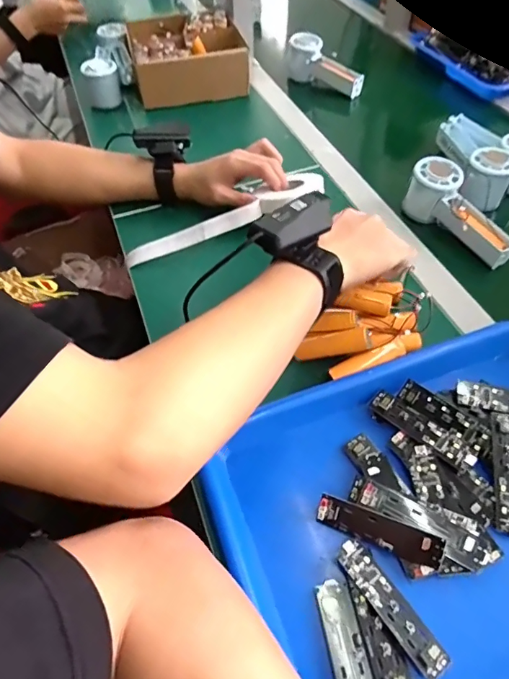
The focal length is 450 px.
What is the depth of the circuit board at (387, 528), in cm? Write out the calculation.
Opposite edges: (317, 505), (442, 557)
Real span ≈ 10.0 cm
Span in pixels = √((442 - 317)² + (557 - 505)²) = 135 px
Depth = focal length × real span / span in pixels = 450 × 10.0 / 135 = 33.3 cm
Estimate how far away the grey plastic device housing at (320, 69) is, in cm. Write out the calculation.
Opposite edges: (286, 52), (364, 77)
Real span ≈ 14.4 cm
Span in pixels = √((364 - 286)² + (77 - 52)²) = 82 px
Depth = focal length × real span / span in pixels = 450 × 14.4 / 82 = 79.0 cm
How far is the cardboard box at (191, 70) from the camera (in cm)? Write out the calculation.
Opposite edges: (131, 57), (249, 57)
Real span ≈ 20.6 cm
Span in pixels = 249 - 131 = 118 px
Depth = focal length × real span / span in pixels = 450 × 20.6 / 118 = 78.6 cm
